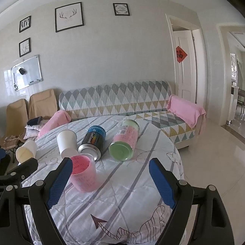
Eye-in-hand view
The actual distance between the cream cup at (26, 150) and the pink-green can at (124, 141) is close to 11.8 in.
Along the camera's viewing axis, the pink-green can at (124, 141) is 10.6 in out.
Comparing the spot at pixel (91, 215) and the cream cup at (26, 150), the smaller distance from the camera belongs to the spot at pixel (91, 215).
Of the pink cup at (83, 172) and the blue-black can at (93, 140), the shallower in depth is the pink cup.
Between the white paper cup at (66, 141) and the spot at pixel (41, 54), the one that comes first in depth is the white paper cup at (66, 141).
